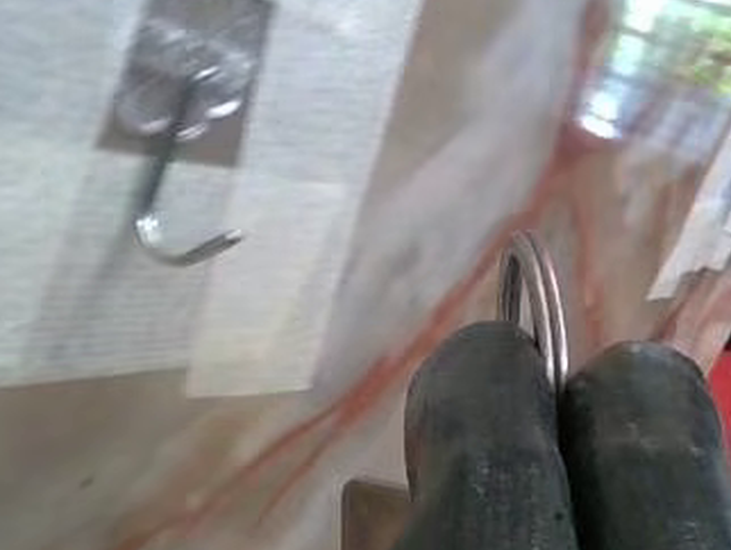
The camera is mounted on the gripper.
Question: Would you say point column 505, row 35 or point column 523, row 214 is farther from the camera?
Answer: point column 523, row 214

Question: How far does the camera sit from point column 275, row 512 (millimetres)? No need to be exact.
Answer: ~208 millimetres

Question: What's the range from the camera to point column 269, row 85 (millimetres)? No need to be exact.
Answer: ~144 millimetres

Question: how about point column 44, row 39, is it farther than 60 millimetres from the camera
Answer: yes

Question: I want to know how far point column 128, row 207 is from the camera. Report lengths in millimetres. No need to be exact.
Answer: ~134 millimetres

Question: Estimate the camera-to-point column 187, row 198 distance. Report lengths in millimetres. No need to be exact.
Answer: ~142 millimetres

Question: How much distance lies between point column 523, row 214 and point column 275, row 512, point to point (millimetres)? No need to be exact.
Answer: ~100 millimetres

